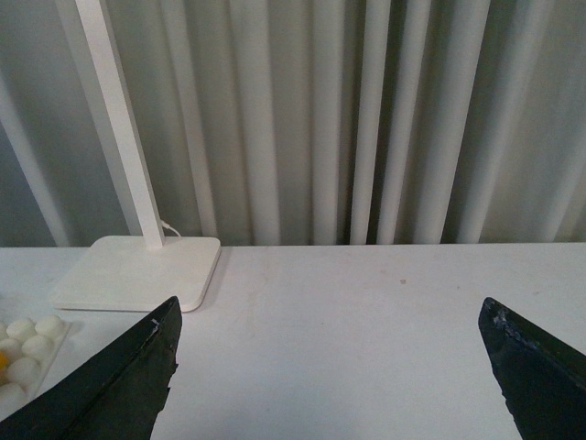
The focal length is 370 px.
Q: How far does the camera sit from the point at x=270, y=424?
A: 338 mm
Q: Which is farther from the spot the photo was taken from, the point at x=425, y=99 or the point at x=168, y=194?
A: the point at x=168, y=194
Q: Report the depth value at the point at x=187, y=380.
A: 380 mm
Q: Can you tell how far the point at x=184, y=307 is from the camera?
A: 455 mm
Q: The point at x=168, y=194 and the point at x=270, y=424: distance?
A: 424 mm
Q: How far does the point at x=494, y=115 sit from the point at x=187, y=380?
A: 523 mm
